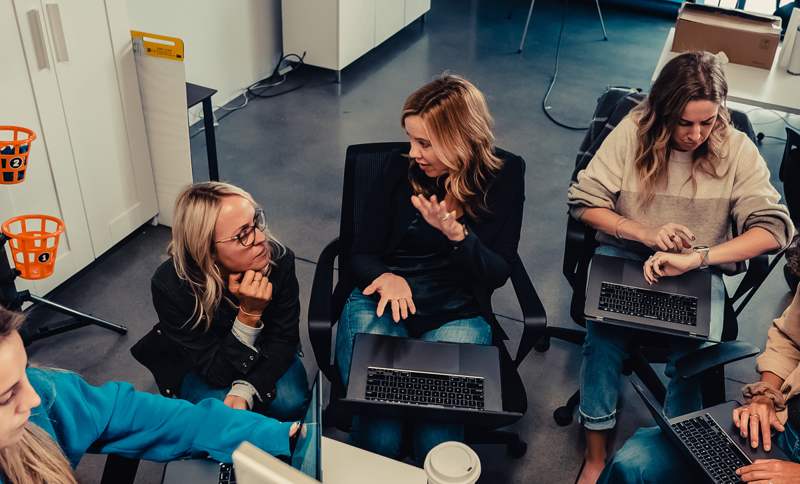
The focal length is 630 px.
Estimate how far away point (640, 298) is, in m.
1.888
